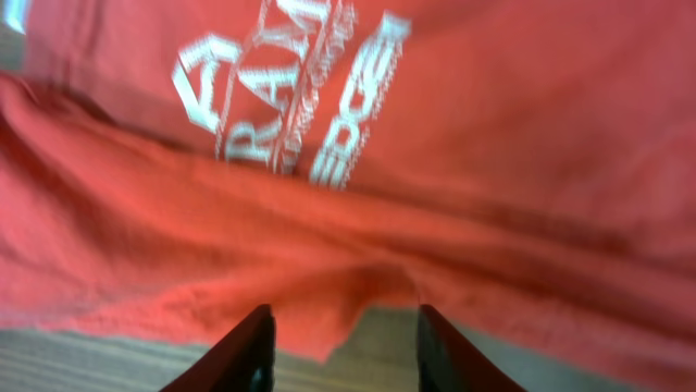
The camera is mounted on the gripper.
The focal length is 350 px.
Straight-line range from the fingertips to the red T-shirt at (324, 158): 88 millimetres.
